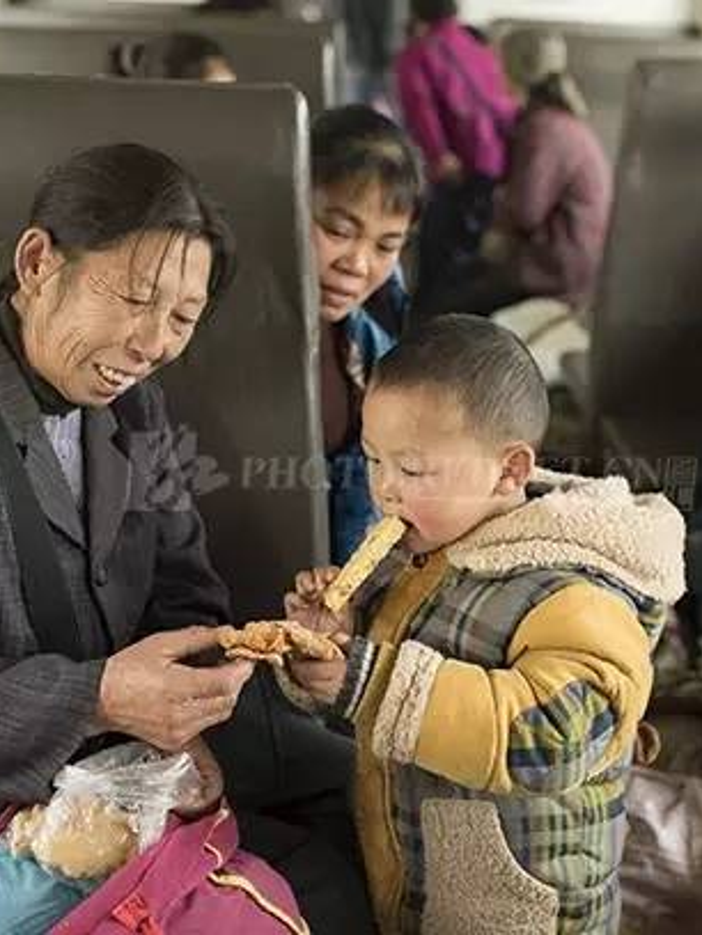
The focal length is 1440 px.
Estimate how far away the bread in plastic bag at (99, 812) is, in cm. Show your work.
Endpoints: (38, 864), (199, 746)
Real size ≈ 17.6 cm
Size in pixels = sqrt((199 - 38)^2 + (864 - 746)^2) = 200 px
Depth = focal length * real size / size in pixels = 1440 * 17.6 / 200 = 126.7 cm
